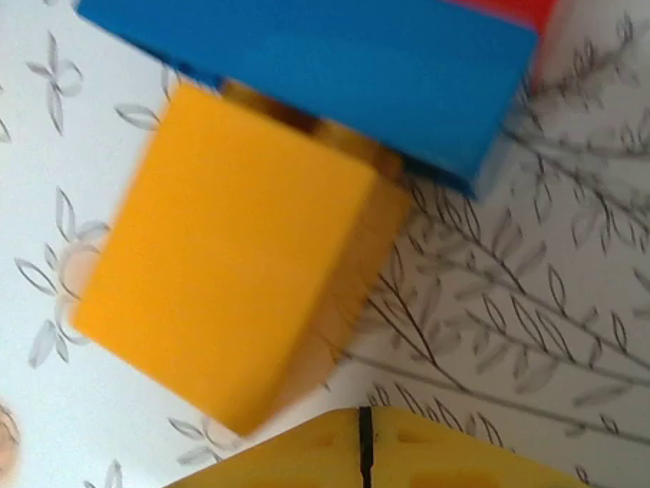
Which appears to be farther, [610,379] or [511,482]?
[610,379]

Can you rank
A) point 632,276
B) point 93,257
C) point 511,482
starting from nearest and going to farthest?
point 511,482 < point 632,276 < point 93,257

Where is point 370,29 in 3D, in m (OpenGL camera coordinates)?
(0.006, 0.027, -0.068)

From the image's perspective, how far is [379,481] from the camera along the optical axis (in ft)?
0.223

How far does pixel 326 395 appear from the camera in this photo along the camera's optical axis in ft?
0.336

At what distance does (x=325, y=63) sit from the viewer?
7.0cm

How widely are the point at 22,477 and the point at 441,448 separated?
3.72 inches

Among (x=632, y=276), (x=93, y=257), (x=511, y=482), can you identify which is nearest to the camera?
(x=511, y=482)

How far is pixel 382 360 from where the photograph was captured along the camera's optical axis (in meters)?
0.099

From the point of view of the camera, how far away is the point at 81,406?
4.66 inches

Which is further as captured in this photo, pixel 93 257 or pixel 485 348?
pixel 93 257

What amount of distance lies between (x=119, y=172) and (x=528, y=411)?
0.090 m

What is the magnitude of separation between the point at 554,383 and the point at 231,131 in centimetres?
6.5

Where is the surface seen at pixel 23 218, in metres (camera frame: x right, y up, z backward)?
(-0.065, 0.006, -0.124)

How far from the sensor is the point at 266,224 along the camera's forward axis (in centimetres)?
7.3

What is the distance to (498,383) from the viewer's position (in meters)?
0.093

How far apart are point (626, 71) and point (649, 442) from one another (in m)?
0.060

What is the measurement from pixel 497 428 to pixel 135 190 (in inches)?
2.70

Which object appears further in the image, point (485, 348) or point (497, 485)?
point (485, 348)

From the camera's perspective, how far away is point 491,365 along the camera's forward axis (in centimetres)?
9.4

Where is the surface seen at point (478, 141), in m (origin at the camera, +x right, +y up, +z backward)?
(0.018, 0.012, -0.064)

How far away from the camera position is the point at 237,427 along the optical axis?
0.073m

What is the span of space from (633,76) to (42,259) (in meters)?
0.120
